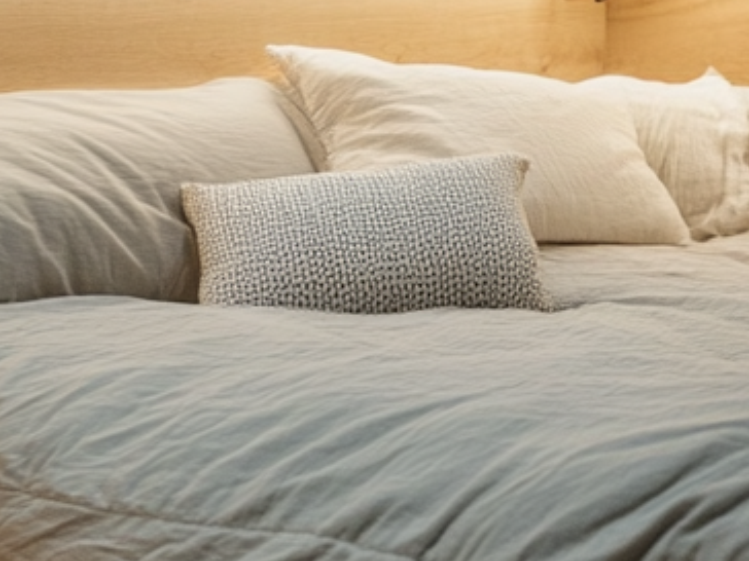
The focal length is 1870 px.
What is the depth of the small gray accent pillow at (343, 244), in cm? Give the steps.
Opposite edges: (194, 237), (532, 233)
Physical size ≈ 36.0 cm
Size in the image = √((532 − 194)² + (237 − 233)²) = 338 px
Depth = focal length × physical size / size in the image = 1870 × 36.0 / 338 = 199.2 cm
